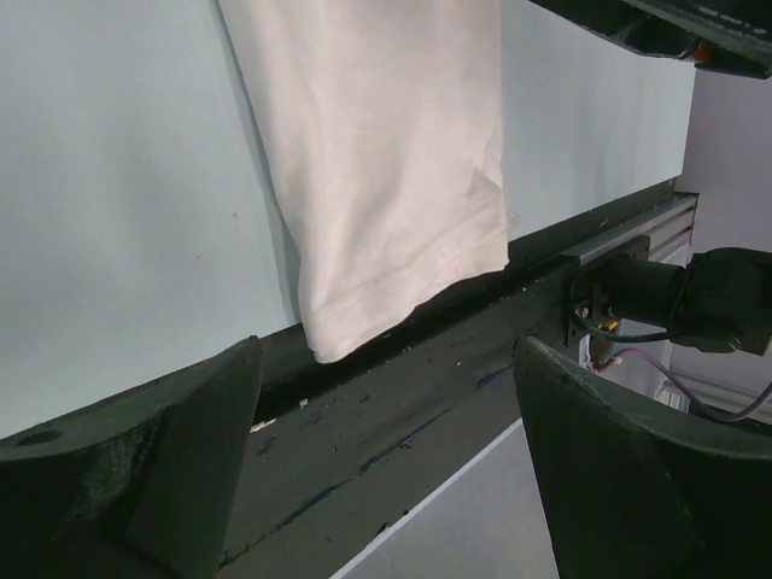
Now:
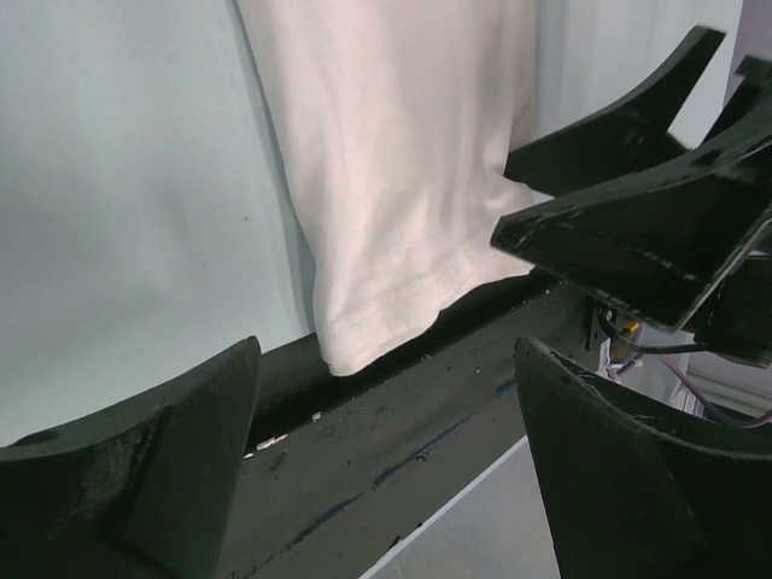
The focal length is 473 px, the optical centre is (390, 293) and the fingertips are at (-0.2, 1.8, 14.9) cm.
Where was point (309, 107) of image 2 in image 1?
[291, 114]
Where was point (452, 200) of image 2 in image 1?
[427, 198]
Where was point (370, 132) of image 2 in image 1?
[350, 136]
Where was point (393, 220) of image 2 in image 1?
[372, 216]
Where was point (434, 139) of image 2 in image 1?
[410, 142]
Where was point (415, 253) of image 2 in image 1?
[392, 248]
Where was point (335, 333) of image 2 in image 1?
[319, 321]
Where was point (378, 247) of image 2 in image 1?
[357, 242]
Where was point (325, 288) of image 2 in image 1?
[309, 279]
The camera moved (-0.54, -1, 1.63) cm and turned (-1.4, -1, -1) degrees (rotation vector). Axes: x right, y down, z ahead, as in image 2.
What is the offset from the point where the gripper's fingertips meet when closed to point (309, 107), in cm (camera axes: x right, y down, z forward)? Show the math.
Same point in image 1: (291, 114)
Lens distortion: small
Corrected for the turn = (291, 114) rotated by (1.4, 1, 1) degrees = (302, 100)
Shift in x = 302 − 309 = -7 px, too small to triangulate
Estimated depth ≈ 17.7 cm
Right of the camera = (x − centre x) × depth / focal length = (309 − 390) × 17.7 / 473 = -3.0 cm
Down from the camera = (y − centre y) × depth / focal length = (107 − 293) × 17.7 / 473 = -7.0 cm
Offset = (right, down, depth) − fingertips = (-3.0, -7.0, 17.7) − (-0.2, 1.8, 14.9) = (-2.8, -8.8, 2.8) cm
Between the fingers? no
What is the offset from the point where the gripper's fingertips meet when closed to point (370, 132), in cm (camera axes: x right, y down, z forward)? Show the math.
Same point in image 1: (350, 136)
Lens distortion: small
Corrected for the turn = (350, 136) rotated by (1.4, 1, 1) degrees = (361, 123)
Shift in x = 361 − 370 = -9 px, too small to triangulate
Estimated depth ≈ 19.7 cm
Right of the camera = (x − centre x) × depth / focal length = (370 − 390) × 19.7 / 473 = -0.8 cm
Down from the camera = (y − centre y) × depth / focal length = (132 − 293) × 19.7 / 473 = -6.7 cm
Offset = (right, down, depth) − fingertips = (-0.8, -6.7, 19.7) − (-0.2, 1.8, 14.9) = (-0.6, -8.5, 4.8) cm
Between the fingers? no
